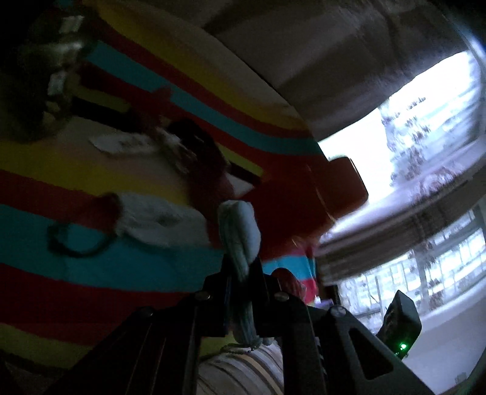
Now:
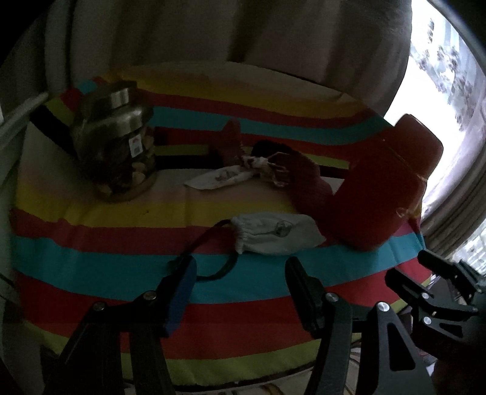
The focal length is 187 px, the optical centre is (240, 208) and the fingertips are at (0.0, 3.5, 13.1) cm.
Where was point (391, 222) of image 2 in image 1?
[287, 244]
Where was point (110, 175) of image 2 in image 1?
[25, 107]
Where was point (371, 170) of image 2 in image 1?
[284, 192]
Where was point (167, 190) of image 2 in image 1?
[72, 141]
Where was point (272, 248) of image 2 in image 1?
[152, 237]
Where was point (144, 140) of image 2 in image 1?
[69, 78]
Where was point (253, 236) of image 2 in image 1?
[136, 220]
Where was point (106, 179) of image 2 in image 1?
[19, 110]
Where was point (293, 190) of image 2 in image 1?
[194, 181]
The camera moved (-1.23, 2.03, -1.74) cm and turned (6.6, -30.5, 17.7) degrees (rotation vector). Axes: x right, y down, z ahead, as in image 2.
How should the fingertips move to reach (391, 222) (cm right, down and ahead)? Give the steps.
In image 1: (287, 244)
Lens distortion: too large to triangulate
Depth by eye ~ 20.6 cm
Right of the camera ~ 22.1 cm
Down from the camera ~ 2.2 cm
Offset = (right, down, depth) - fingertips = (22.1, 2.2, 20.6) - (0.0, 3.5, 13.1) = (22.1, -1.3, 7.5) cm
Would the fingertips close on that exact spot? no
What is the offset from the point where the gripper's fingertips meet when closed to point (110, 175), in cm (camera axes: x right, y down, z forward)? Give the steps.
In image 1: (25, 107)
Lens distortion: too large to triangulate
Depth by eye ~ 21.7 cm
Right of the camera ~ -18.5 cm
Down from the camera ~ -4.6 cm
Offset = (right, down, depth) - fingertips = (-18.5, -4.6, 21.7) - (0.0, 3.5, 13.1) = (-18.5, -8.1, 8.6) cm
Would the fingertips close on that exact spot? no
